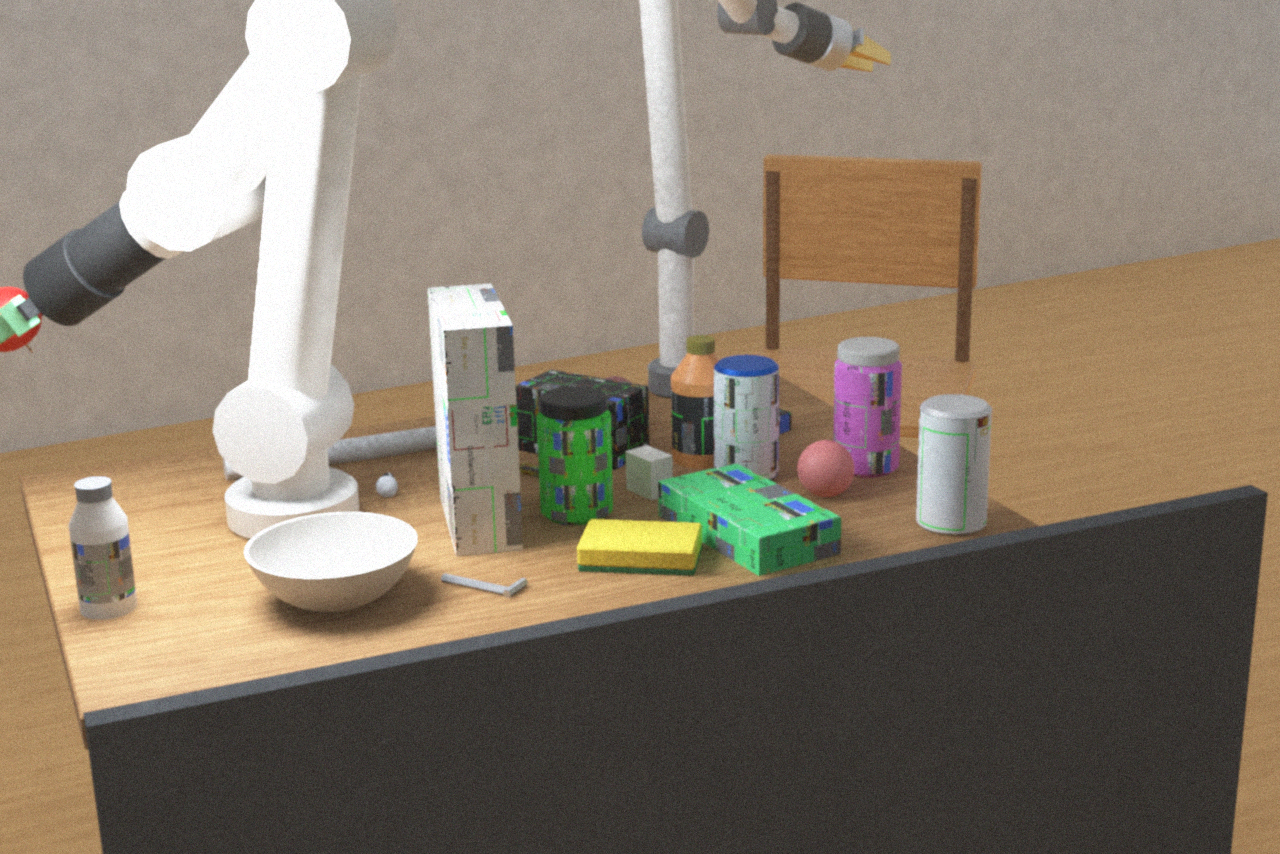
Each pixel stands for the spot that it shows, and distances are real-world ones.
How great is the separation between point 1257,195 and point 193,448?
390.8cm

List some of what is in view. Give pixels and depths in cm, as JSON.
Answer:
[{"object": "can", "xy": [747, 414], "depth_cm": 176.0}]

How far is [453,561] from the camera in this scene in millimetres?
1619

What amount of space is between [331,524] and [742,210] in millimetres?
3784

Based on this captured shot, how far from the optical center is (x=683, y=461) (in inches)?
72.61

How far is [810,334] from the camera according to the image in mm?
5306

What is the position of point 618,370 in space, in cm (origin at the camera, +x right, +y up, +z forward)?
(-6.1, 16.1, 499.4)

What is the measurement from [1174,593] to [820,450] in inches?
17.21

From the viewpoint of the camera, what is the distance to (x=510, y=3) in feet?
15.535

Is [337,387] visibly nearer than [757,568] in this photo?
No

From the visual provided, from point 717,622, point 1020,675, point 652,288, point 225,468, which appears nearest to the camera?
point 717,622

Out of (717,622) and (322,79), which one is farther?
(322,79)

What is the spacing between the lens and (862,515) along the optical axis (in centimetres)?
170.6

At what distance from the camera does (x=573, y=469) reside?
167.1 centimetres

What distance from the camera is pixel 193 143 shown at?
62.36 inches

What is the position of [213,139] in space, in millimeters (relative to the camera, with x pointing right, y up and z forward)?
(-383, 258, 1575)

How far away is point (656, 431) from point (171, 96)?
2.825 metres

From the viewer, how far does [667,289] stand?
2037 millimetres
